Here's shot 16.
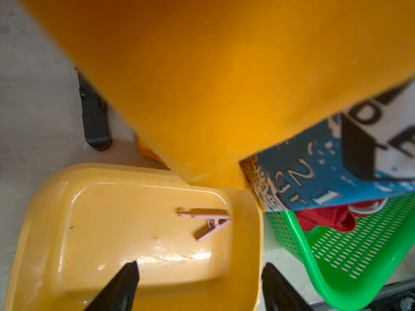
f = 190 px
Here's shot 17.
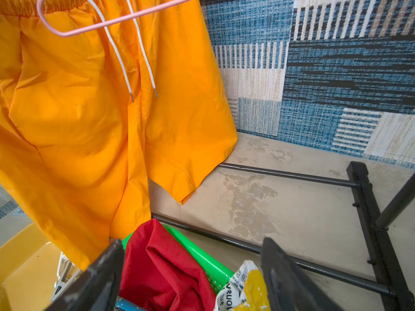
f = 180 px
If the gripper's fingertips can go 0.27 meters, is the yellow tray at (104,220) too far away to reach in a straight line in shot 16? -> Nope
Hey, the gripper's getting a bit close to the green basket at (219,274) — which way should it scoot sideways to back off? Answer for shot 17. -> left
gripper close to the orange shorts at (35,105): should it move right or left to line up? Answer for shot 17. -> left
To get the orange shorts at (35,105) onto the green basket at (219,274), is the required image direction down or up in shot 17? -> down
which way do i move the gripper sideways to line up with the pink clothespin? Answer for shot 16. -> right
